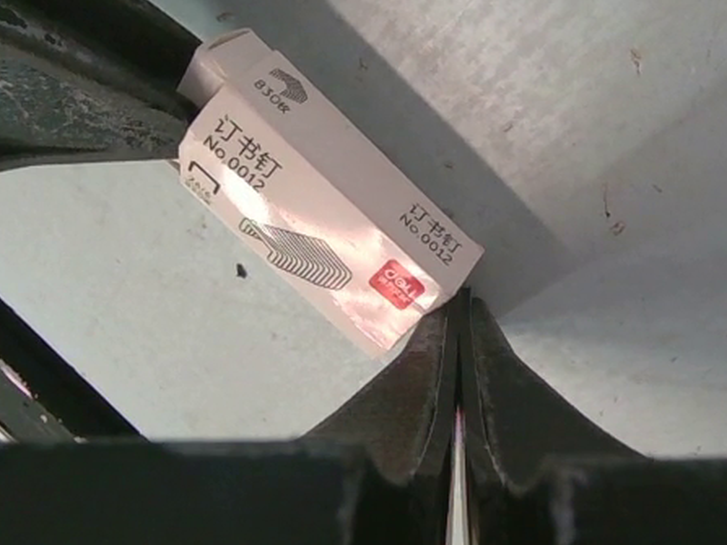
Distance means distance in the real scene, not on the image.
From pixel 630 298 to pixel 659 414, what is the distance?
29mm

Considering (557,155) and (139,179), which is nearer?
(557,155)

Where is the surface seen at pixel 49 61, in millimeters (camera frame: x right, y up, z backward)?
(-47, 32, -112)

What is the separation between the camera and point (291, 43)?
137 mm

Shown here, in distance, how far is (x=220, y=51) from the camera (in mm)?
128

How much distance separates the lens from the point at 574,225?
12.6cm

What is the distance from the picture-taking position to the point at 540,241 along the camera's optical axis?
13.2 cm

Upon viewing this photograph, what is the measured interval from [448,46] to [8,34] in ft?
0.221

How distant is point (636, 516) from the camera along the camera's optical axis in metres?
0.031

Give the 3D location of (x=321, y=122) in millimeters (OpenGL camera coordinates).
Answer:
(-7, 27, -129)

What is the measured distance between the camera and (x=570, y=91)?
0.112 metres

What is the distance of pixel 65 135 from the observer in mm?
129

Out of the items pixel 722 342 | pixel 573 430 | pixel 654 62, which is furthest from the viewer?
pixel 722 342

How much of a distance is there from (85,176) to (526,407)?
149mm

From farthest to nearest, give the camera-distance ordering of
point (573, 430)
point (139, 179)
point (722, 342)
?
1. point (139, 179)
2. point (722, 342)
3. point (573, 430)

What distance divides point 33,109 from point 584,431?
10.1 cm

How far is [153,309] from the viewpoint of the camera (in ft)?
0.700

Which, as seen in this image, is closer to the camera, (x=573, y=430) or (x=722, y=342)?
(x=573, y=430)

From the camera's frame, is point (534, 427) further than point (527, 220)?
No

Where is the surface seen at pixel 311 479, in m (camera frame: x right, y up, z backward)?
(-0.002, -0.010, -0.034)

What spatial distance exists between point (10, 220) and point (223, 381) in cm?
8.0

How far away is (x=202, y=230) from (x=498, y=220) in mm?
81

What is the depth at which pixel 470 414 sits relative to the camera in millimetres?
85
